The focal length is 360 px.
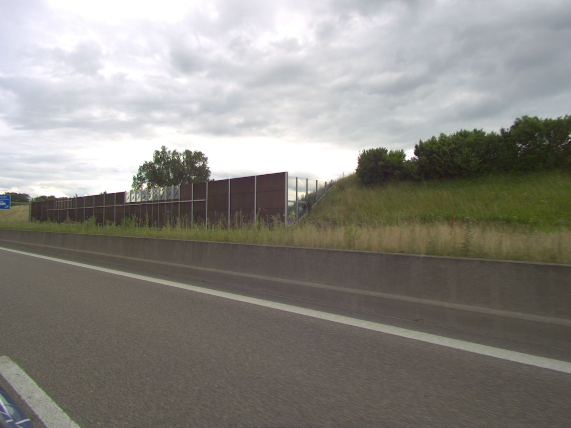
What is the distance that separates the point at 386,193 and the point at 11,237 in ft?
115

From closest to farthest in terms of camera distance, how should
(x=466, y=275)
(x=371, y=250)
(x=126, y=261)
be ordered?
(x=466, y=275)
(x=371, y=250)
(x=126, y=261)

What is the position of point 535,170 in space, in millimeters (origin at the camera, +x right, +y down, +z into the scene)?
(23600, -4010, 34243)

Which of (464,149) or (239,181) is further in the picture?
(239,181)

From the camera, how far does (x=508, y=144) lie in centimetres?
3475

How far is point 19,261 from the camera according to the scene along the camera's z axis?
41.5 ft

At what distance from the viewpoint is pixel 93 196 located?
75220mm

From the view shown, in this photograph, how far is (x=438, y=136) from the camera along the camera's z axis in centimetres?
3995

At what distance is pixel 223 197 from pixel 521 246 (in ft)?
142

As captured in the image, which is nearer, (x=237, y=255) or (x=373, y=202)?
(x=237, y=255)

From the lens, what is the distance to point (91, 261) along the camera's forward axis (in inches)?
480

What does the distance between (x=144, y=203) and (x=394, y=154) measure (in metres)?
41.7

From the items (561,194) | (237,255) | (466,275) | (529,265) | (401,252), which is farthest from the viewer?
(561,194)

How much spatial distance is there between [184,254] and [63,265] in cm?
543

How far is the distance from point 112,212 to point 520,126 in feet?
219

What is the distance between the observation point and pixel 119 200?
67127 millimetres

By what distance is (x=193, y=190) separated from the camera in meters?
51.7

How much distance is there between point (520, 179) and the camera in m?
34.0

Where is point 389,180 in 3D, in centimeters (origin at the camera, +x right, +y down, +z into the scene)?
(1266, -396, 4357)

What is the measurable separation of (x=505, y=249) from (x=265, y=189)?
36932 millimetres

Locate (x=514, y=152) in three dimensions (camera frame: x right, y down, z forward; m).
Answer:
(21.78, -5.66, 34.48)

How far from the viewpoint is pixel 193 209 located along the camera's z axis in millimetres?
51594

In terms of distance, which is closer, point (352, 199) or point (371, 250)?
point (371, 250)
